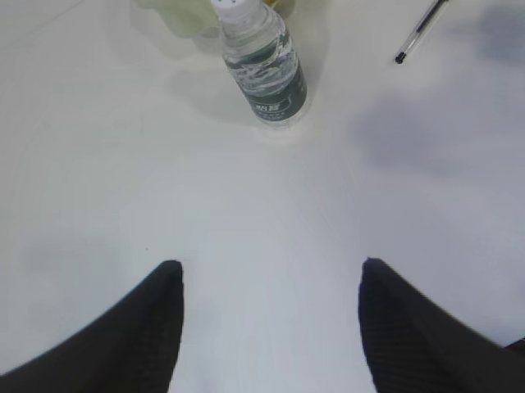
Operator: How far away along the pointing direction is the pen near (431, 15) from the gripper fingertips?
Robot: ~13.9 in
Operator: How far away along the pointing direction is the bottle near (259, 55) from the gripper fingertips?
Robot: ~8.6 in
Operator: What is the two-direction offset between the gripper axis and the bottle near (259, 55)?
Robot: left by 0.2 in and up by 2.1 in
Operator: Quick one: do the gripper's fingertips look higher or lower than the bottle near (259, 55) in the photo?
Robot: lower
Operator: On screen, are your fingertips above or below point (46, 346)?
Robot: above
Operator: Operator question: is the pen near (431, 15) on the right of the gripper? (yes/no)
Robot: yes
